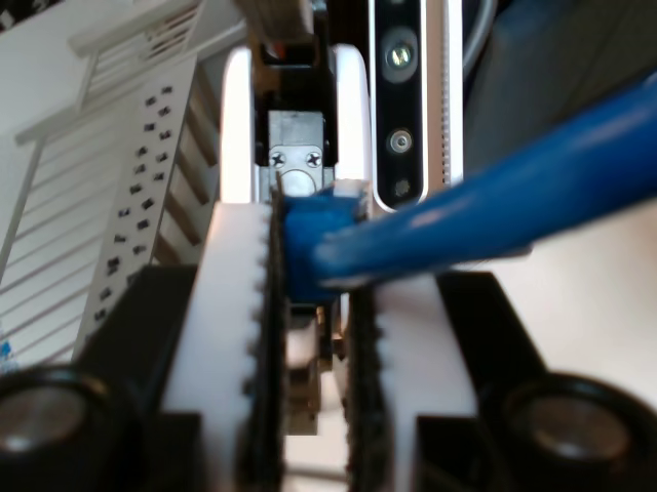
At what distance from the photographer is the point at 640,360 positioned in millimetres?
1400

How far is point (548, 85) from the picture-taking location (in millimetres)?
1363

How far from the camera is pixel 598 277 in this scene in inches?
56.69

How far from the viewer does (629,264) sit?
1.442 metres

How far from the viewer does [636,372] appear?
4.582 feet

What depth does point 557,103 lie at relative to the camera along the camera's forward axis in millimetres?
1520

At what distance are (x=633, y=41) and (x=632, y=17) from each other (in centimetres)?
15.9

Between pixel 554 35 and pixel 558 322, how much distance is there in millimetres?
636

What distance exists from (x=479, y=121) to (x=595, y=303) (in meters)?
0.504

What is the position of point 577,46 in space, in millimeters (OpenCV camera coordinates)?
(485, -397, 1266)

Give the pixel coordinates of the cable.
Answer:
(482, 210)

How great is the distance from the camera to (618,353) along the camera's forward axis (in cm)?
140.6

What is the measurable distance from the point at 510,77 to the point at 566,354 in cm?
63.5

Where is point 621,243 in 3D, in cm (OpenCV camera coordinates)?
(65.9, -0.1, 145.3)

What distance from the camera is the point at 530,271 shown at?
1453 mm
